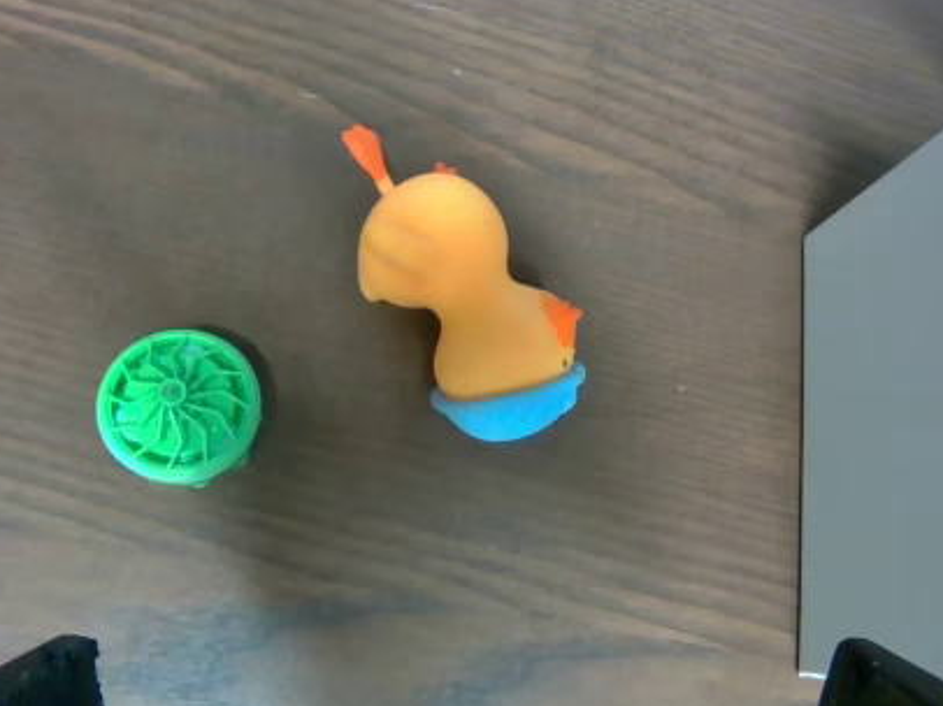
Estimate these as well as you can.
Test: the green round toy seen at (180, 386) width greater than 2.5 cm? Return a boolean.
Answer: True
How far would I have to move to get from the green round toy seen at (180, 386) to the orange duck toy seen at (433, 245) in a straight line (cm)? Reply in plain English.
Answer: 9.5 cm or so.
